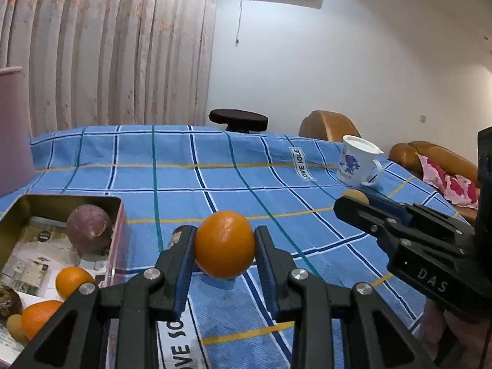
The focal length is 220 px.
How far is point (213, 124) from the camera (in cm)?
265.7
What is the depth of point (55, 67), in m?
0.710
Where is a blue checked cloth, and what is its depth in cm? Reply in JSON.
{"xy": [239, 176], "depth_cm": 40.9}
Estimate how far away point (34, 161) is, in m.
0.341
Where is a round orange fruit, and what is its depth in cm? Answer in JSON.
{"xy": [224, 244], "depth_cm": 10.4}
